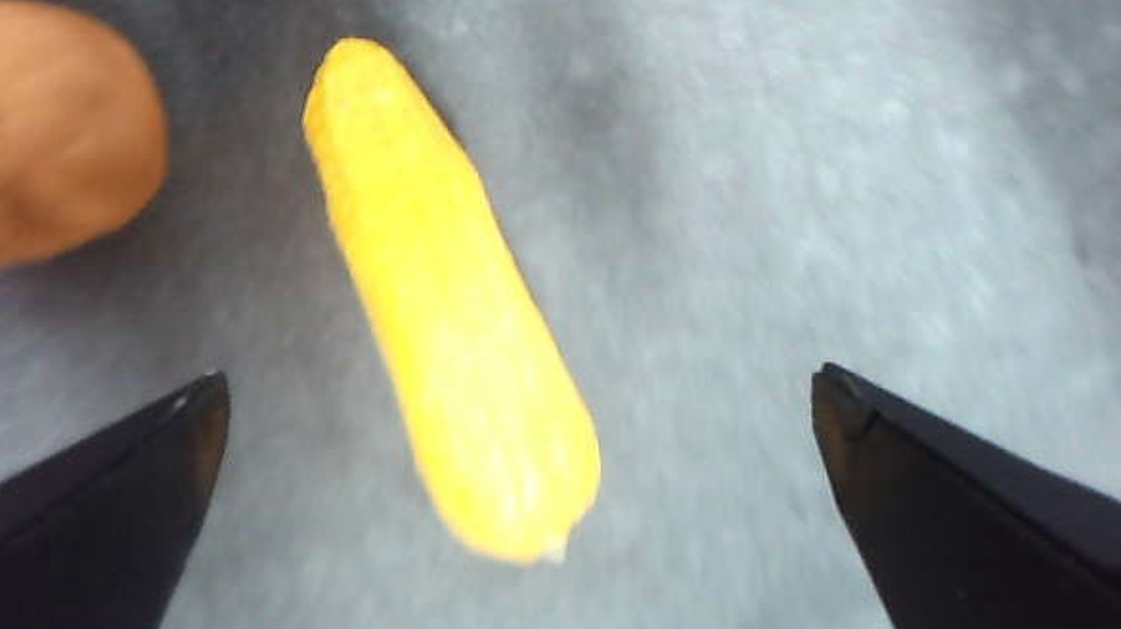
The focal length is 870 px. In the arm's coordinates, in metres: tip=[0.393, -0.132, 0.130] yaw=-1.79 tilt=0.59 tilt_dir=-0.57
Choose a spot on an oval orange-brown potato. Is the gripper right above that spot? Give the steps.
Oval orange-brown potato: at (12, 127)
Spot straight below the gripper: (454, 394)
Gap right in the image ~ -0.094 m
Gap up in the image ~ 0.055 m
Image right, in the arm's axes = (cos(yaw), sin(yaw)) = (cos(-1.79), sin(-1.79)) = (-0.217, -0.976)
Image up, in the arm's axes = (-sin(yaw), cos(yaw)) = (0.976, -0.217)
Move = gap right * image right + gap up * image up = -0.094 * (-0.217, -0.976) + 0.055 * (0.976, -0.217) = (0.074, 0.080) m
New position = tip + move = (0.393, -0.132) + (0.074, 0.080) = (0.467, -0.052) m
Length of the move = sqrt(0.074**2 + 0.080**2) = 0.109 m
Lined up (within 0.02 m)? 0.109 >= 0.02, so no
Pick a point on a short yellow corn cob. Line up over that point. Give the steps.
Short yellow corn cob: at (446, 295)
Spot straight below the gripper: (454, 394)
Gap right in the image ~ -0.002 m
Gap up in the image ~ 0.023 m
Image right, in the arm's axes = (cos(yaw), sin(yaw)) = (cos(-1.79), sin(-1.79)) = (-0.217, -0.976)
Image up, in the arm's axes = (-sin(yaw), cos(yaw)) = (0.976, -0.217)
Move = gap right * image right + gap up * image up = -0.002 * (-0.217, -0.976) + 0.023 * (0.976, -0.217) = (0.023, -0.003) m
New position = tip + move = (0.393, -0.132) + (0.023, -0.003) = (0.416, -0.135) m
Length of the move = sqrt(0.023**2 + (-0.003)**2) = 0.023 m
Lined up before moving (within 0.02 m)? 0.023 >= 0.02, so no
